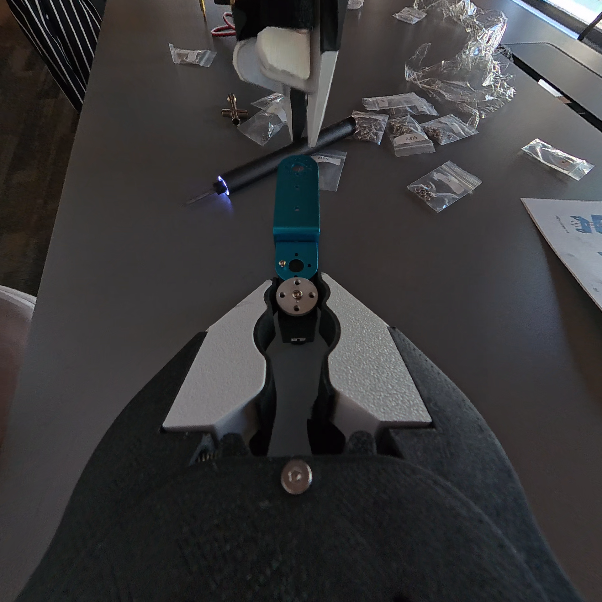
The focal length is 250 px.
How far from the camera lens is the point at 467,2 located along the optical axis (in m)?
0.436

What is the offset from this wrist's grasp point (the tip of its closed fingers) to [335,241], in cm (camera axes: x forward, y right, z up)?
(5.2, 2.9, 3.5)

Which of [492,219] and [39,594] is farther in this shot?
[492,219]

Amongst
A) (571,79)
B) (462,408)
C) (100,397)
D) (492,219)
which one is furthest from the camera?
(571,79)

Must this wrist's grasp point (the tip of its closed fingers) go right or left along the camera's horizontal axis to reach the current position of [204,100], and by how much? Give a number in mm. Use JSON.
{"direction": "left", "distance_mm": 108}

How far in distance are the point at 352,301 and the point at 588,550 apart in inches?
6.72

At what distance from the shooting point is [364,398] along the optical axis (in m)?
0.070

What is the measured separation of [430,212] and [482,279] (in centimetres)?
7.4

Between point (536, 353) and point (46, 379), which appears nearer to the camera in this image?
point (46, 379)

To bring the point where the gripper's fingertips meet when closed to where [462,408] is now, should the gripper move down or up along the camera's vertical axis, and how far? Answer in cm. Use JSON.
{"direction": "down", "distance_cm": 4.2}

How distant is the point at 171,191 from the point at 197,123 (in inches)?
4.01

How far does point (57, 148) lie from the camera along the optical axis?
180.2 centimetres

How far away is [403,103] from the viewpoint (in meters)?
0.294

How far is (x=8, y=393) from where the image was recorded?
0.512 feet

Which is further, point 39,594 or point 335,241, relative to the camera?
point 335,241

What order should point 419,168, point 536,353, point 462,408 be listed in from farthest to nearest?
point 419,168, point 536,353, point 462,408

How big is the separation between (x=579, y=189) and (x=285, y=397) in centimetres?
34.6

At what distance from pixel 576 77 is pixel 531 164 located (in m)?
0.258

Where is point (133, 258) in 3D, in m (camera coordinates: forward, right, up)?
(0.187, -0.124, 0.032)

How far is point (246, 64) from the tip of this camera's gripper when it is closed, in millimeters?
188

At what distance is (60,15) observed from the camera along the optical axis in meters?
0.904

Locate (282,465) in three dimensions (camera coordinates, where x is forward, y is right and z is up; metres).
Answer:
(0.052, -0.004, -0.034)

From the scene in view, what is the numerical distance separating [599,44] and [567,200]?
8.702ft

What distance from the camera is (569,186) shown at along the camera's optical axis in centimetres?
25.2

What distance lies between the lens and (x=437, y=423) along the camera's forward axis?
6.4cm

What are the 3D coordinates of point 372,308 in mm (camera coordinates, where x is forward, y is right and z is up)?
(178, 51, -6)

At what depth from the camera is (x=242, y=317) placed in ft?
0.332
